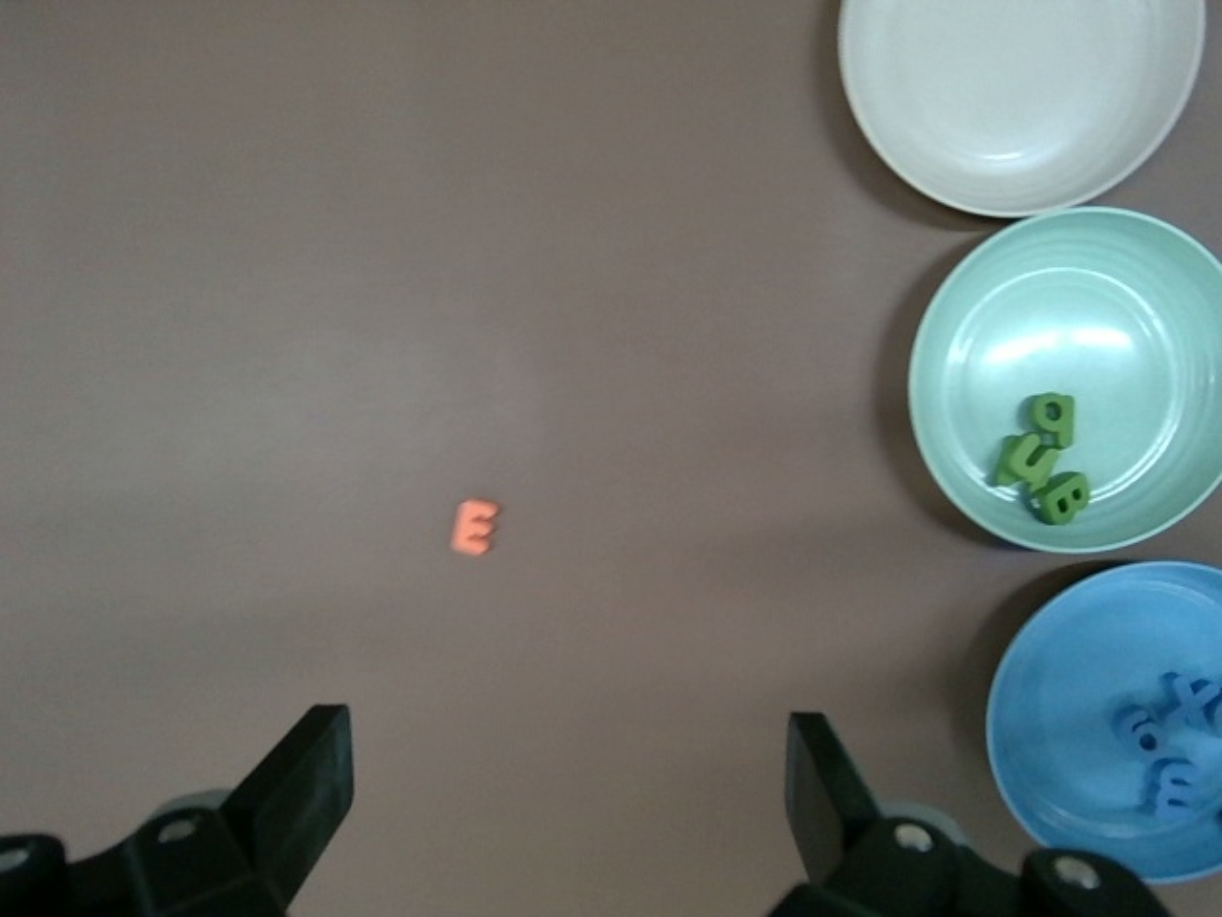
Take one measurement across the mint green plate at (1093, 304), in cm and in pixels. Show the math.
Physical size ≈ 19.6 cm
Opposite edges: (1065, 211), (1065, 551)
Size in the image = 551 − 211 = 340 px
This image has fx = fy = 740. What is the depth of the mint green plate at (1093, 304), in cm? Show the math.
Depth = focal length × physical size / size in the image = 740 × 19.6 / 340 = 42.7 cm
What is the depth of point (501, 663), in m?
0.47
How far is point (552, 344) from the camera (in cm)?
45.5
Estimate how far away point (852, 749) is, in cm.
46.9
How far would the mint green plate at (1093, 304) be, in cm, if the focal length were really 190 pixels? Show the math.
Depth = focal length × physical size / size in the image = 190 × 19.6 / 340 = 11.0 cm
